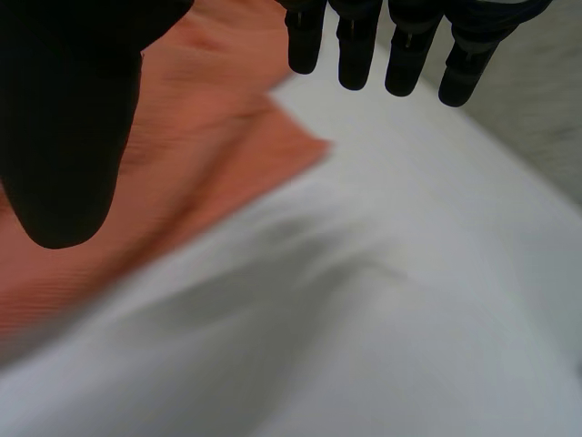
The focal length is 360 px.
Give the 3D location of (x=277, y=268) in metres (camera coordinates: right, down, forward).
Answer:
(-0.006, 0.034, 0.230)

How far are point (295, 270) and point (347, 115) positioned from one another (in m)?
0.250

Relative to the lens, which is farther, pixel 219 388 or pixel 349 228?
pixel 349 228

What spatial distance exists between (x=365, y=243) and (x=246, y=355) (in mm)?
133

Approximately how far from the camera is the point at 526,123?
622 millimetres

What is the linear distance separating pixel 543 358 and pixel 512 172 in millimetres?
330

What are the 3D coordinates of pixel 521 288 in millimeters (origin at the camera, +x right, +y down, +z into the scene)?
(212, 66, 322)

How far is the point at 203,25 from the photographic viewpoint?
0.439m

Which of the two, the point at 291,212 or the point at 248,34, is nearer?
the point at 291,212

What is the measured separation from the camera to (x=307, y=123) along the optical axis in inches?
14.72

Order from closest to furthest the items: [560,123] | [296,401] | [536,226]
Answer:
[296,401] → [536,226] → [560,123]

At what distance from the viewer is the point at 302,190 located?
29.3 cm

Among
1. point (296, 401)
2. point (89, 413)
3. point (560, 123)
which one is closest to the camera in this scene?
point (89, 413)

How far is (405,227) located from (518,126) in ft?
1.553

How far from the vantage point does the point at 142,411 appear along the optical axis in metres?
0.155

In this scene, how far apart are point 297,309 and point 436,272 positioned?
13.7cm

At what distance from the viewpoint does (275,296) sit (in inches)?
8.49

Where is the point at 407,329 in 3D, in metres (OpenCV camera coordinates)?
(0.080, 0.076, 0.238)

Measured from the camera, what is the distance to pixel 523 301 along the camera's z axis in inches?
12.19

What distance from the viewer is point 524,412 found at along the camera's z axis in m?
0.230

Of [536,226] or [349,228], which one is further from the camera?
[536,226]

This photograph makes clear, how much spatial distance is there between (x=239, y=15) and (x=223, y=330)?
447mm

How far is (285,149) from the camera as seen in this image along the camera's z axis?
32.8 cm
